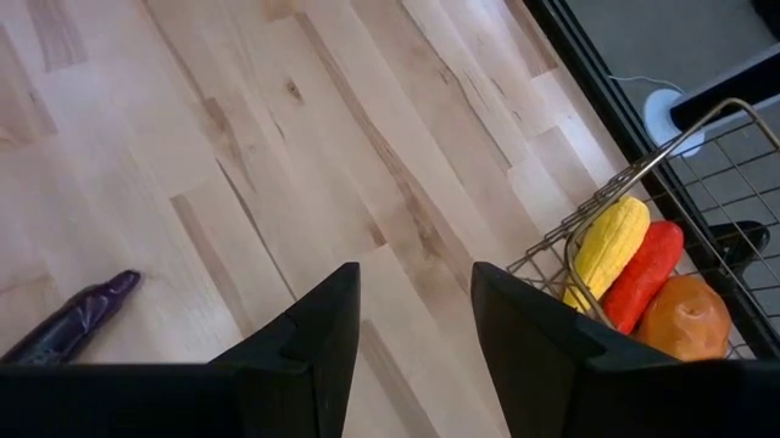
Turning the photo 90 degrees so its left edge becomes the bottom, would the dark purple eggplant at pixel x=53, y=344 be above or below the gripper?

below

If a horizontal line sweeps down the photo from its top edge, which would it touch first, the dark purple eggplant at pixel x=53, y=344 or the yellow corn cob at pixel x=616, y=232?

the yellow corn cob

